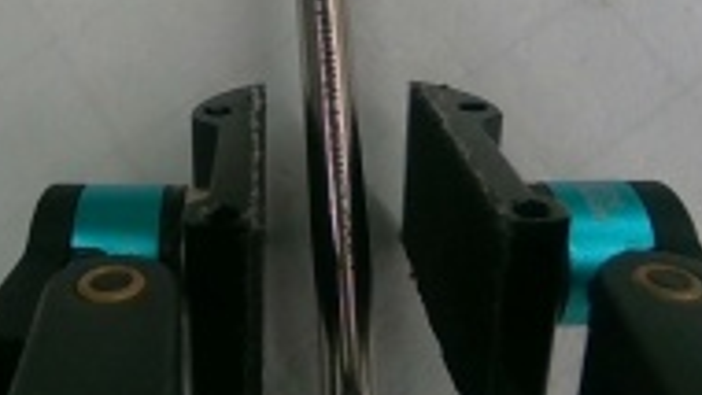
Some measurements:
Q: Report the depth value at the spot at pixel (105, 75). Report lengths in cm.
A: About 11 cm
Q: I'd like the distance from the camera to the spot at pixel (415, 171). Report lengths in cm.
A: About 9 cm
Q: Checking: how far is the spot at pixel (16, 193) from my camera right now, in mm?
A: About 110 mm
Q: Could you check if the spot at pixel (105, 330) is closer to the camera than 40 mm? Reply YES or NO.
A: NO
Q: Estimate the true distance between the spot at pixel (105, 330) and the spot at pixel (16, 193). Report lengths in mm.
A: About 59 mm
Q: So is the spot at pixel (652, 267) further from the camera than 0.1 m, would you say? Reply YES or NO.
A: NO
